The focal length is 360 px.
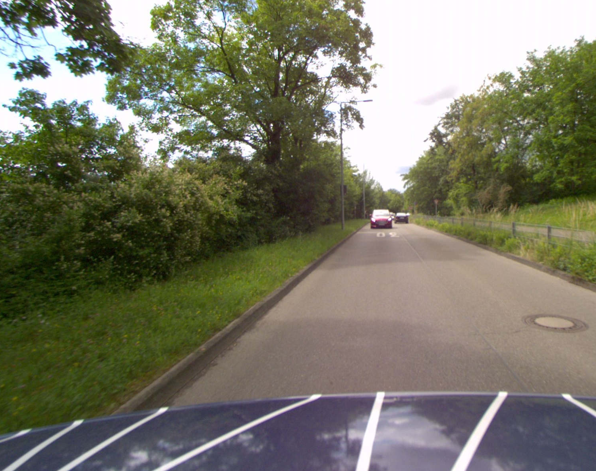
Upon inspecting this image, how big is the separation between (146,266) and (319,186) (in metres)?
10.4

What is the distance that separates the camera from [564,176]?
96.4ft

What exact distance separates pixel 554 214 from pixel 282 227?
20.8 metres

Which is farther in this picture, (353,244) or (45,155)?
(353,244)

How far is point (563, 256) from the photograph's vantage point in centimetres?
691

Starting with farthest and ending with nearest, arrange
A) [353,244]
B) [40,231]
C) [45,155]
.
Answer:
[353,244]
[45,155]
[40,231]

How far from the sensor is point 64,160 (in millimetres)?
7584

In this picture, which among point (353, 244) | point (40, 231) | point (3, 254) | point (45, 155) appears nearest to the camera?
point (3, 254)

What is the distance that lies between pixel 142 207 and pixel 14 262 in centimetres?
181

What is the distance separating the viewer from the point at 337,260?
471 inches

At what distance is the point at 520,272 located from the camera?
7956 millimetres

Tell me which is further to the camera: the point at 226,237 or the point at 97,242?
the point at 226,237

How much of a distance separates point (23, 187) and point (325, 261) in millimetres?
7047

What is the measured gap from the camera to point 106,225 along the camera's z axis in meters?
7.59

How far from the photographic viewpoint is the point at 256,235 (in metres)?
14.0

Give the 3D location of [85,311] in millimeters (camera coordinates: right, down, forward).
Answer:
(-2922, 1067, 6203)

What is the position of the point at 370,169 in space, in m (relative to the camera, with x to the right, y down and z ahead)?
(12.49, -10.87, 58.67)

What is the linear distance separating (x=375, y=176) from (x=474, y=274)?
53.3m

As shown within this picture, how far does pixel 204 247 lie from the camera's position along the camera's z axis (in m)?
10.9

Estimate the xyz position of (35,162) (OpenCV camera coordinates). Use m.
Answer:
(-5.42, -1.61, 9.26)

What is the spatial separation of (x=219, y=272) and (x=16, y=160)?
4.21 meters

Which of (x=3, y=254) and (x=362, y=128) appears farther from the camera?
(x=362, y=128)

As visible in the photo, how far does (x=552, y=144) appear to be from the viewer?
2643 cm
